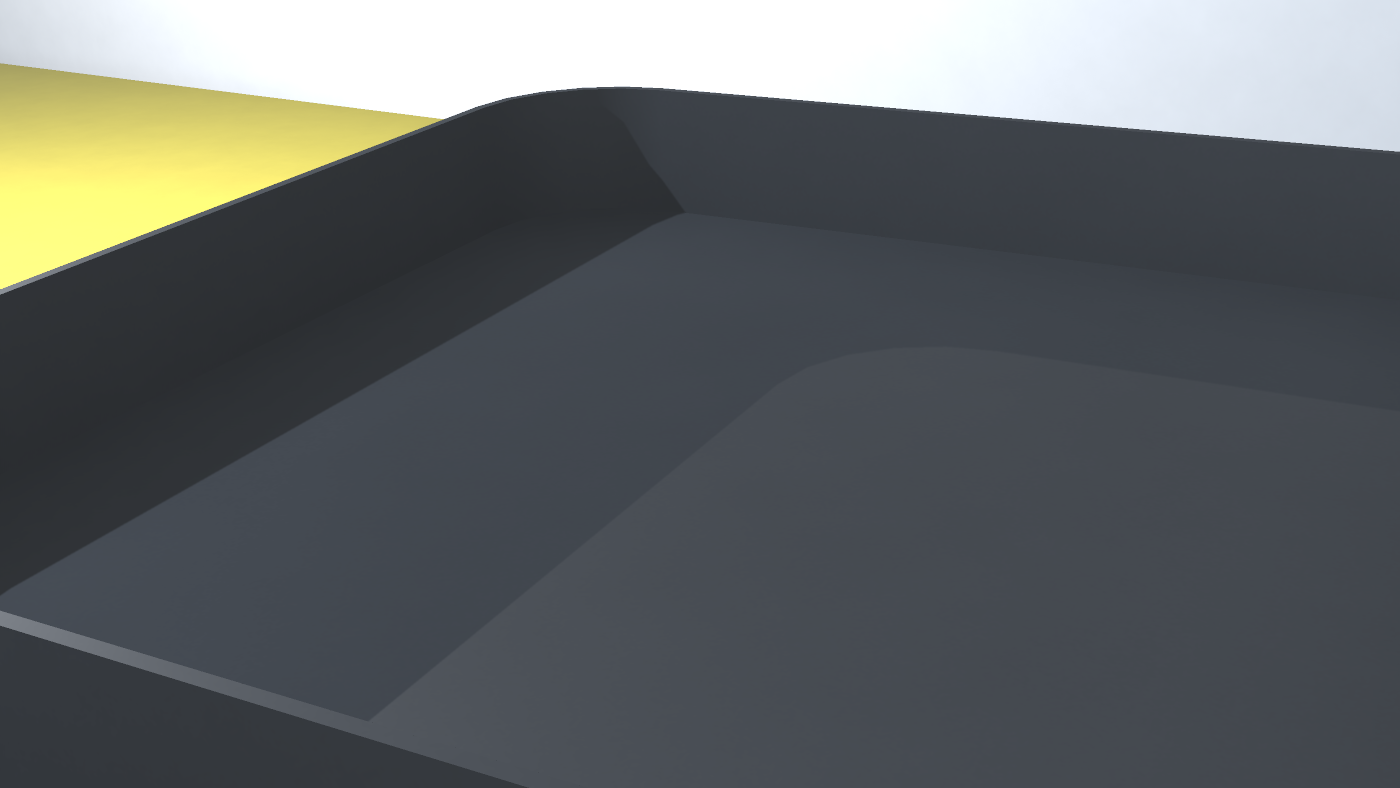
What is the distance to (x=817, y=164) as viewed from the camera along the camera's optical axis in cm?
36.0

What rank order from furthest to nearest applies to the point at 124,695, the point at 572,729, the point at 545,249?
the point at 545,249 → the point at 572,729 → the point at 124,695

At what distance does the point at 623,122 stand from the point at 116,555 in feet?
0.58

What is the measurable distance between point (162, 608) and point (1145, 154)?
203 millimetres

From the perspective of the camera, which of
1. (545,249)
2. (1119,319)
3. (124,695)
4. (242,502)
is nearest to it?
(124,695)

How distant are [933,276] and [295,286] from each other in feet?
0.41

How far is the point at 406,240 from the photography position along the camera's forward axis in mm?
345

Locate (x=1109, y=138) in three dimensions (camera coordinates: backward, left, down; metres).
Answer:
(-0.328, -0.080, -0.050)

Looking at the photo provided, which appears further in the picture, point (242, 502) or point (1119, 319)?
point (1119, 319)

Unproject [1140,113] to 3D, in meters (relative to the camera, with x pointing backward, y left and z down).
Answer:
(-2.361, -0.616, -0.392)

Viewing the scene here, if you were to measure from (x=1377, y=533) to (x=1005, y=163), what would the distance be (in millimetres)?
132

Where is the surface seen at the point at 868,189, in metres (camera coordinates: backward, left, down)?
(-0.357, -0.036, -0.043)

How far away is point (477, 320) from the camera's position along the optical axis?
0.32m

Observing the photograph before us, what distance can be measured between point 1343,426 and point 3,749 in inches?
7.72

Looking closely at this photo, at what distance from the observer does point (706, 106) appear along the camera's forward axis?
36.8cm

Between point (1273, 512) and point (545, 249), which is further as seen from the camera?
point (545, 249)

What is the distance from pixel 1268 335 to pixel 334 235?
6.85 inches

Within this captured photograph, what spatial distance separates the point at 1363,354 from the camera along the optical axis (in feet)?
0.95

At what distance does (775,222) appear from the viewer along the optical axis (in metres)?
0.37

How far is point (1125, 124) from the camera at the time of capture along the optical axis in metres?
2.38

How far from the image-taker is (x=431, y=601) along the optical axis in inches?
8.71

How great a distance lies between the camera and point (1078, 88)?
94.30 inches

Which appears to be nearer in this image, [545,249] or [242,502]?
[242,502]
